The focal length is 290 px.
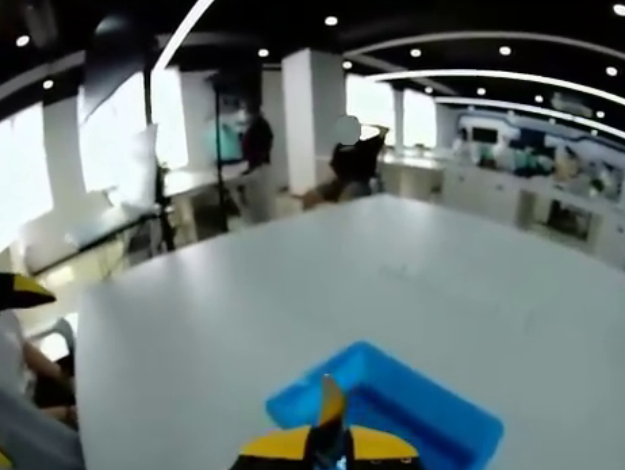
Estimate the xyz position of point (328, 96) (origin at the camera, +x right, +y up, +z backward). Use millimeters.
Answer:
(192, 1977, -3754)

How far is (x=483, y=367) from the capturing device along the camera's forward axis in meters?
0.280

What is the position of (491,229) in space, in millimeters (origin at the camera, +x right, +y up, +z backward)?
(550, 37, -769)

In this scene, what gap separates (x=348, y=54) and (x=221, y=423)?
4.530 meters

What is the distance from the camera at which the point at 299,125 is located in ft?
13.028

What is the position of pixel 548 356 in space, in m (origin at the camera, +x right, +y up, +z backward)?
(0.329, -0.153, -0.272)

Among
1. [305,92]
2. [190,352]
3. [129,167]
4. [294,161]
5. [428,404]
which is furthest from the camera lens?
[294,161]

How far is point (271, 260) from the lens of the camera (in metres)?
0.610

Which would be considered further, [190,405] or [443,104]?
[443,104]

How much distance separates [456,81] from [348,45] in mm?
2581

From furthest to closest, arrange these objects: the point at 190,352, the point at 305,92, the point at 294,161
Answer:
the point at 294,161, the point at 305,92, the point at 190,352

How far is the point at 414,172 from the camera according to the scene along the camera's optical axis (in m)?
3.468

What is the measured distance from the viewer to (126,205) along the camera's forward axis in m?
0.838

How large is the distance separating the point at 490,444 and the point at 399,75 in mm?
5338

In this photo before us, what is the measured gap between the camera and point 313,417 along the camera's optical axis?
0.784ft

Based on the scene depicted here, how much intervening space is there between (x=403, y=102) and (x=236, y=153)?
475.3 centimetres

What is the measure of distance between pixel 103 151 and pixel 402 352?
13.669 feet

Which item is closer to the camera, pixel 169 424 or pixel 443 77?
pixel 169 424

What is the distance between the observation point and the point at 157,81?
10.664 feet

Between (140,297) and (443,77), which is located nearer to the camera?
(140,297)

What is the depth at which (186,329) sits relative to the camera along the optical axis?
39.2cm

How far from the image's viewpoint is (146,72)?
0.699 meters

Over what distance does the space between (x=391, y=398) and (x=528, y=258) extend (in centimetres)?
57.9
